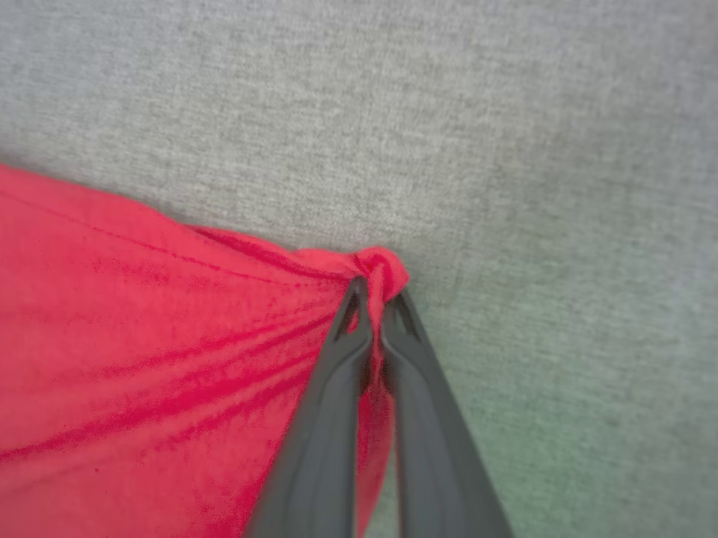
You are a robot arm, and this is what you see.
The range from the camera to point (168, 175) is 110 mm.
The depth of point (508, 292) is 94 mm.
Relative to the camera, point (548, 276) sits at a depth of 93 mm.
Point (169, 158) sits 110 mm from the camera.
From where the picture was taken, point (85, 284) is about 112 mm away.
